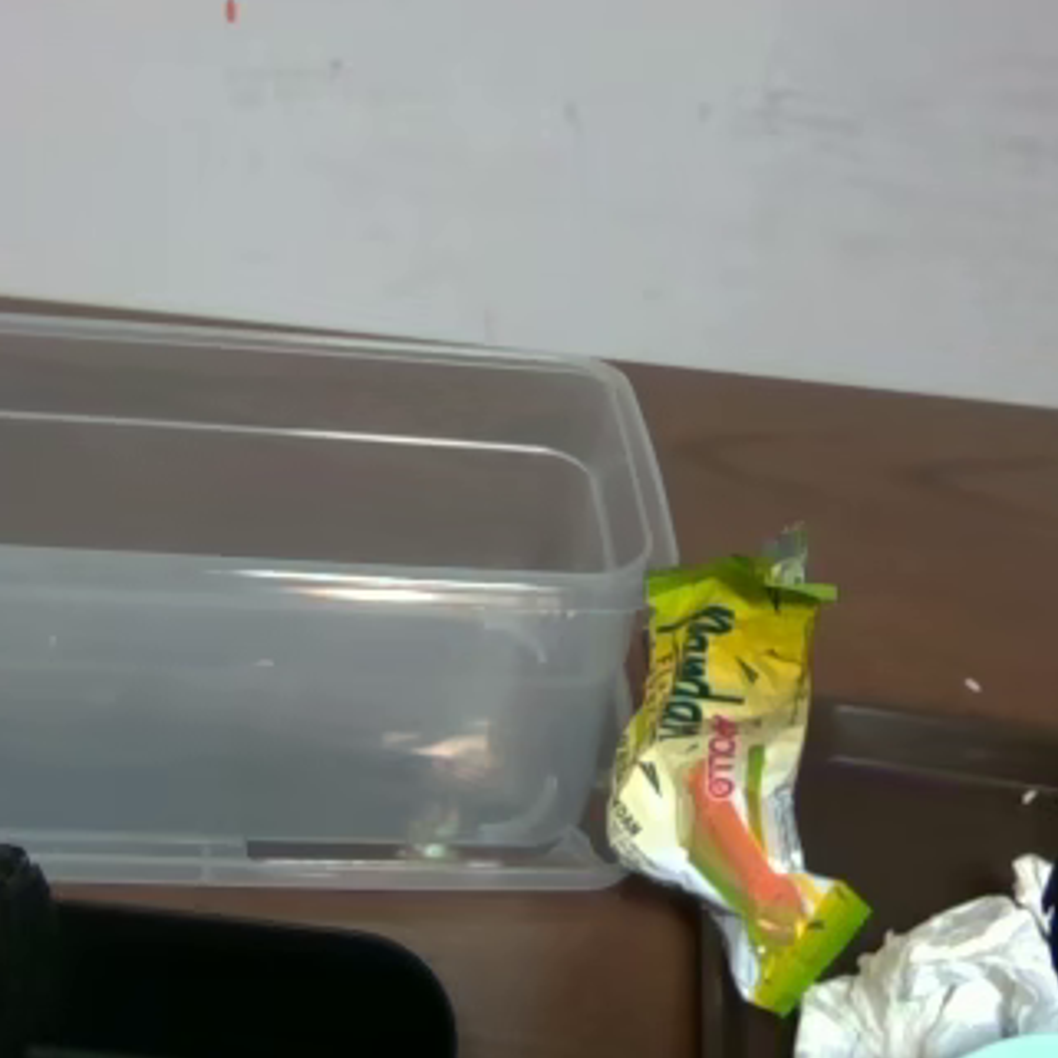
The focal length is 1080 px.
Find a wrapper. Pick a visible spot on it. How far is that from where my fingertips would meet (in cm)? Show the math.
Where the fingertips would meet: at (535, 899), depth ≈ 9.5 cm
Wrapper: at (726, 766), depth ≈ 26.6 cm
Ahead = object depth - fingertip depth = 26.6 - 9.5 = 17.1 cm
Right of the fingertips ≈ 4.6 cm
Down from the fingertips ≈ 2.7 cm
Straight-line distance = √(ahead² + right² + down²) = √(17.1² + 4.6² + 2.7²) = 17.9 cm
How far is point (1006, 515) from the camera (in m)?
0.504
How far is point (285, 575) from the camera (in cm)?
25.3
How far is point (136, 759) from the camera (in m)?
0.284
